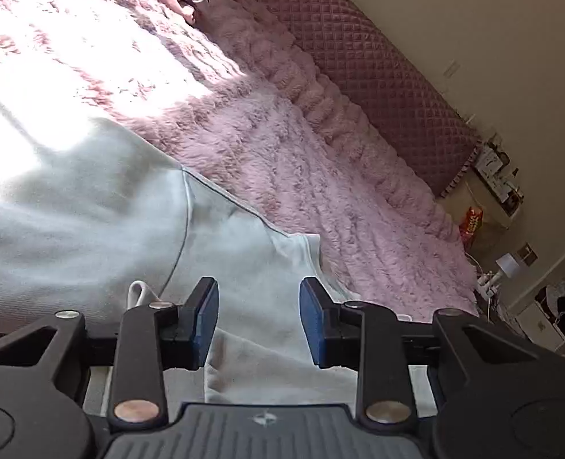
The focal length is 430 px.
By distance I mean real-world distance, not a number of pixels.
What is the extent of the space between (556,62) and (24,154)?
267.9 centimetres

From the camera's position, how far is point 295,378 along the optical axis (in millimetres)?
303

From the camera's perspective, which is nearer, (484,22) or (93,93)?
(93,93)

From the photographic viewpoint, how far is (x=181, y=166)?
0.40 m

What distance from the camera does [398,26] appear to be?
205.2 centimetres

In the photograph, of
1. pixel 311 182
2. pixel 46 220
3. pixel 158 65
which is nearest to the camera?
pixel 46 220

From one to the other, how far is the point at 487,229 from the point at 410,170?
599 mm

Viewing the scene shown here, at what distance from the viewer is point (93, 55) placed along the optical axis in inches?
16.18

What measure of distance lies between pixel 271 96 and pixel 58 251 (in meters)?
1.12

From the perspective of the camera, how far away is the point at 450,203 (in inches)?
81.81

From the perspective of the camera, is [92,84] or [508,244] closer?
[92,84]

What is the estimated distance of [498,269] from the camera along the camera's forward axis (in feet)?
5.25

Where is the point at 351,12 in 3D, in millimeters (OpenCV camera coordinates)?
(342, -1023, 1849)

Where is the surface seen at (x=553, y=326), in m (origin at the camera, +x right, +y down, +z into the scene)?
(1.735, 0.663, 2.313)

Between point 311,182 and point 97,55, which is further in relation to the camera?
point 311,182

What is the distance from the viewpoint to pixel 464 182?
2.07m

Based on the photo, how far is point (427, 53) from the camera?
82.44 inches

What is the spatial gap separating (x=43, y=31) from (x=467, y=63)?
2269mm

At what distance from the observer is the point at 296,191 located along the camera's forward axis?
2.209 feet

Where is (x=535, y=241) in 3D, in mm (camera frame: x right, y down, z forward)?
(1646, 117, 2456)

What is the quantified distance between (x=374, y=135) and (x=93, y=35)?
156.6 centimetres

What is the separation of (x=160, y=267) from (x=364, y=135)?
1607 millimetres

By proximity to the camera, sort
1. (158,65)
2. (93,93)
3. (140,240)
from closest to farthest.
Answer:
(140,240) → (93,93) → (158,65)
